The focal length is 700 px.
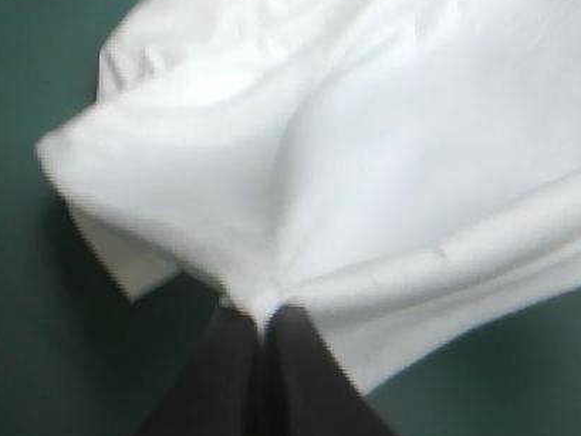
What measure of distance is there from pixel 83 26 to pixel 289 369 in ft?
1.41

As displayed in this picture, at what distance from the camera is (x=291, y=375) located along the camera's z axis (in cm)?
9.3

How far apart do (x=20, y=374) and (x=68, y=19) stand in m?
0.24

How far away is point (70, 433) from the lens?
382mm

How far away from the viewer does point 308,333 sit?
10.5 cm

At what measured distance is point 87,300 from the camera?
40.9cm

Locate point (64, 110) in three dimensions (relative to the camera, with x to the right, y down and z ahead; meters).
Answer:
(-0.146, -0.070, 0.445)

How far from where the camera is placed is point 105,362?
1.313 ft

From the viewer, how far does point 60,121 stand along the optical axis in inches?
17.41

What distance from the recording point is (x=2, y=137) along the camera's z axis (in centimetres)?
42.8

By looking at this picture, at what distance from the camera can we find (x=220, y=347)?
10.0 cm

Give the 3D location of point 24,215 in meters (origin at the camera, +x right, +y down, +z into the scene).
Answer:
(-0.159, -0.002, 0.415)

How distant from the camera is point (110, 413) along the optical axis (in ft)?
1.28

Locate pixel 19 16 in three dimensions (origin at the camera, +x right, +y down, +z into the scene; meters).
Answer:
(-0.182, -0.136, 0.460)

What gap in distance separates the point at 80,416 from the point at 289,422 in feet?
1.09

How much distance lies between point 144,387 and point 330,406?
33.6 centimetres

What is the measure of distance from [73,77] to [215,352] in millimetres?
397

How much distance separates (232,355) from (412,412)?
1.139 feet
